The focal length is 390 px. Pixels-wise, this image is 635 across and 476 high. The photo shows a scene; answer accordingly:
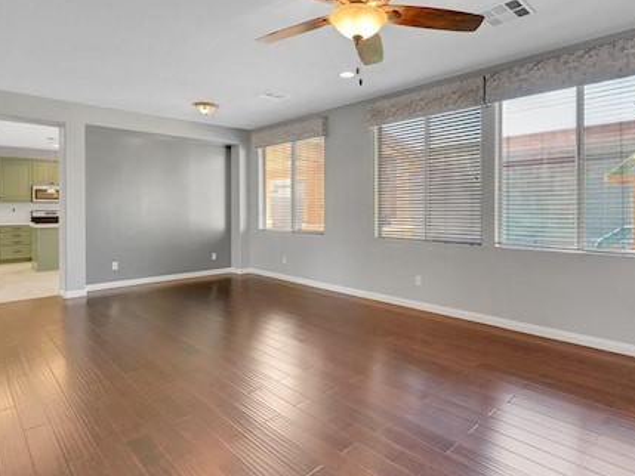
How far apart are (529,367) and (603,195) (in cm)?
164

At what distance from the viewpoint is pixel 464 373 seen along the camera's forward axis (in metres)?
2.90

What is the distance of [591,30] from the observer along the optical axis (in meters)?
2.93

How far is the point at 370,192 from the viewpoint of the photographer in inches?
204

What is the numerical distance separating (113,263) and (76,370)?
3574mm

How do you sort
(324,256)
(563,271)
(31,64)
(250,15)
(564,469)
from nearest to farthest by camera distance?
(564,469), (250,15), (563,271), (31,64), (324,256)

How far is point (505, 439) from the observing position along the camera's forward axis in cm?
208

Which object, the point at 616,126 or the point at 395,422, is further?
the point at 616,126

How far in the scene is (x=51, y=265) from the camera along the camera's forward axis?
8.30 metres

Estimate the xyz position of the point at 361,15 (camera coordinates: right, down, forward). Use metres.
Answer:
(0.25, -1.22, 2.03)

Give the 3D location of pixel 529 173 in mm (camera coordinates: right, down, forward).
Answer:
(2112, -645, 3654)

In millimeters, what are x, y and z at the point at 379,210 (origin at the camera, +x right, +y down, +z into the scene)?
(852, -381, 5123)

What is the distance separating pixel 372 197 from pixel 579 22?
2931 millimetres

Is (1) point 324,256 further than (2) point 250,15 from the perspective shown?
Yes

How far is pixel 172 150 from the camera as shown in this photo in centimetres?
695

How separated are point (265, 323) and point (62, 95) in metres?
3.95

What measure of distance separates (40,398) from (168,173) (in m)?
4.79

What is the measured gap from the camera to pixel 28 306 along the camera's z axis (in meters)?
5.29

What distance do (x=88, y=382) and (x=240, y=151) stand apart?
5.15m

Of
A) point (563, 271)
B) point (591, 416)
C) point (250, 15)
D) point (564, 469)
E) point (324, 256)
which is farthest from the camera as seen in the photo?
point (324, 256)

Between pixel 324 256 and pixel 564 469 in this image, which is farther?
pixel 324 256

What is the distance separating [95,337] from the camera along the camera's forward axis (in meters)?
3.98

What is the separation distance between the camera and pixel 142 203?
22.0ft
